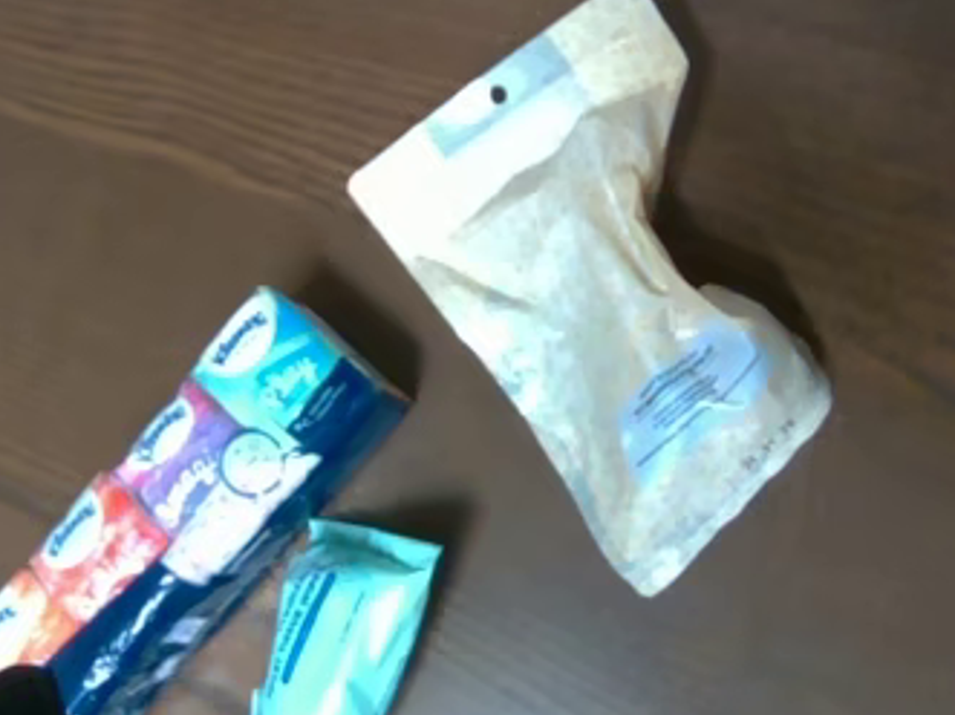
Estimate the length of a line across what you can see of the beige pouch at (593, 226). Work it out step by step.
True span ≈ 20.9 cm
Edge pixels: (486, 75), (769, 476)
Span in pixels = √((769 - 486)² + (476 - 75)²) = 491 px
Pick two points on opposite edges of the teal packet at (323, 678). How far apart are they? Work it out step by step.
True span ≈ 5.0 cm
Edge pixels: (273, 664), (390, 697)
Span in pixels = √((390 - 273)² + (697 - 664)²) = 122 px
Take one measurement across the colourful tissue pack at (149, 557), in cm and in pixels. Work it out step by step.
True span ≈ 8.3 cm
Edge pixels: (82, 499), (225, 622)
Span in pixels = √((225 - 82)² + (622 - 499)²) = 189 px
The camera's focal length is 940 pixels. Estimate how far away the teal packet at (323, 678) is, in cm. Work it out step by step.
Distance = focal length × true span / span in pixels = 940 × 5.0 / 122 = 38.5 cm
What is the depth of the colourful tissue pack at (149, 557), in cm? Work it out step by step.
Distance = focal length × true span / span in pixels = 940 × 8.3 / 189 = 41.3 cm
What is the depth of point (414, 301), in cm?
44.3
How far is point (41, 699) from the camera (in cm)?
9.3
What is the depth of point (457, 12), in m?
0.466
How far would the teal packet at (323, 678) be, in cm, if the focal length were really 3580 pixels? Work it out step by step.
Distance = focal length × true span / span in pixels = 3580 × 5.0 / 122 = 146.7 cm
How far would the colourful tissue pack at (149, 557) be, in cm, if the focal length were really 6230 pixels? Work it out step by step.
Distance = focal length × true span / span in pixels = 6230 × 8.3 / 189 = 273.6 cm
